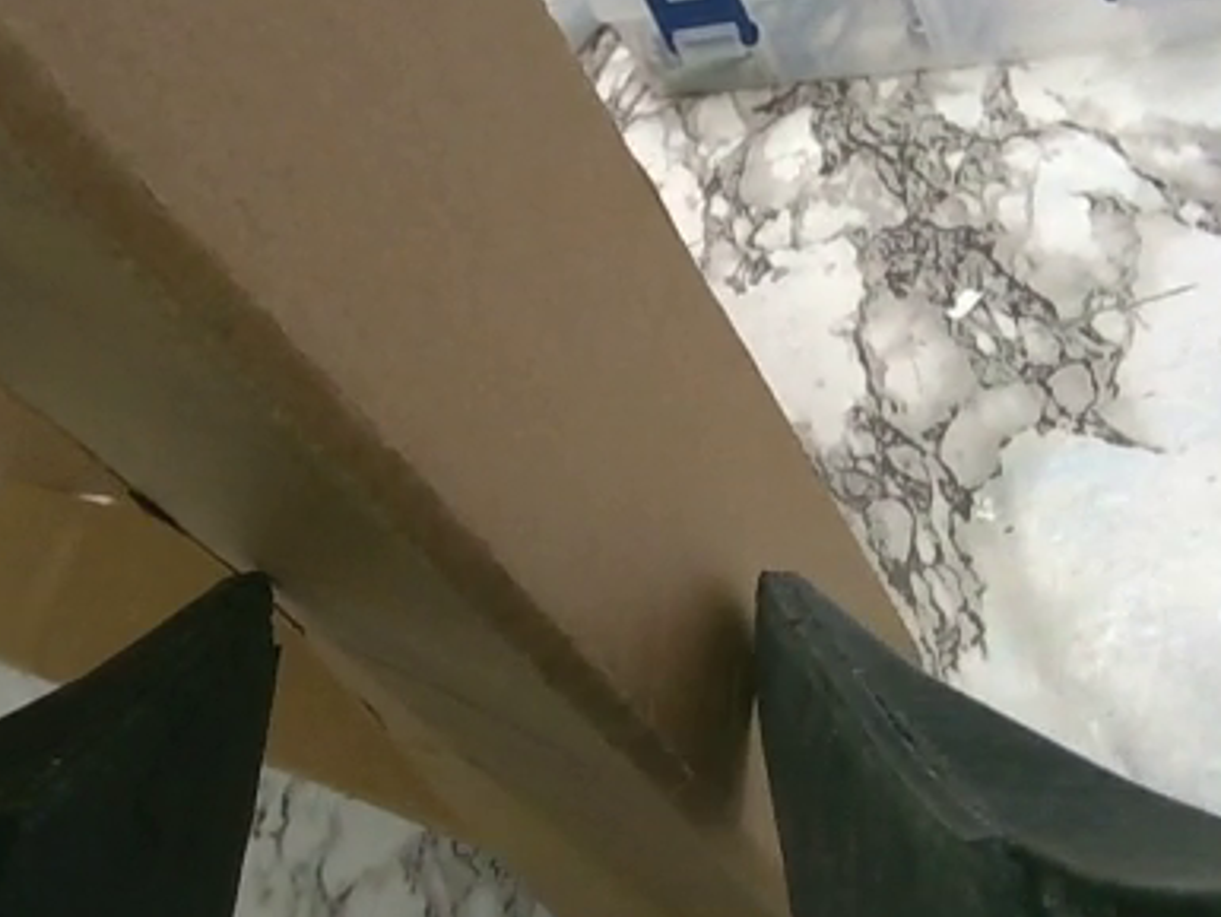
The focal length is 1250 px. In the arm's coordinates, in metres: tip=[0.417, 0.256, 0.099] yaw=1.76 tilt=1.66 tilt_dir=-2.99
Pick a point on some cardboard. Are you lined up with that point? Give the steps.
Cardboard: at (195, 131)
Spot straight below the gripper: (764, 890)
Error right in the image ≈ 0.013 m (measured parallel to the ground, though from here the point appears left of the landing spot)
Error up in the image ≈ -0.016 m (measured parallel to the ground, though from here the point appears above the landing spot)
Image right, in the arm's axes = (cos(yaw), sin(yaw)) = (cos(1.76), sin(1.76)) = (-0.188, 0.982)
Image up, in the arm's axes = (-sin(yaw), cos(yaw)) = (-0.982, -0.188)
Move = error right × image right + error up × image up = 0.013 × (-0.188, 0.982) + (-0.016) × (-0.982, -0.188) = (0.013, 0.016) m
Target = tip + move = (0.417, 0.256) + (0.013, 0.016) = (0.430, 0.272) m
Distance to move = √(0.013² + 0.016²) = 0.021 m
Lined up (within 0.02 m)? 0.021 ≥ 0.02, so no
